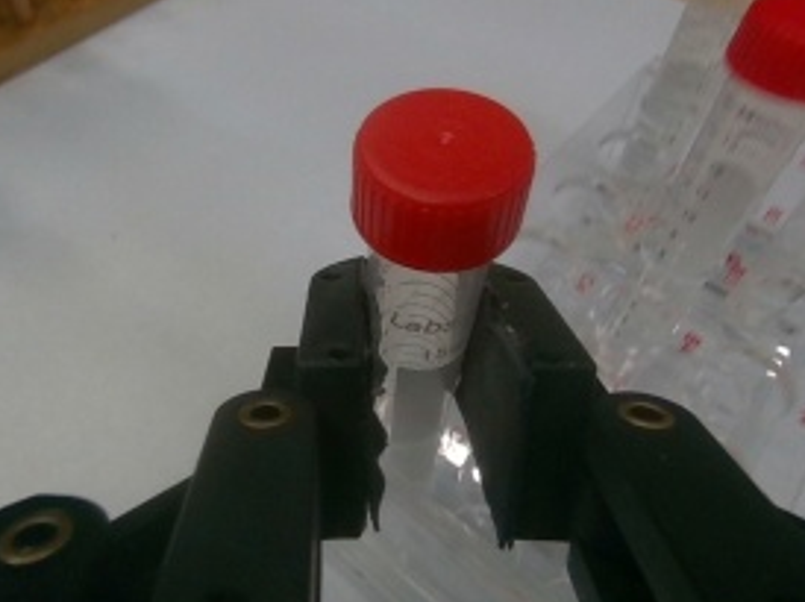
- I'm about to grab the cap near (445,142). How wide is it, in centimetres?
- 1.7cm.
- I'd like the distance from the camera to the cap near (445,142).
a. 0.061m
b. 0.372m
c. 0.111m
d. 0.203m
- a
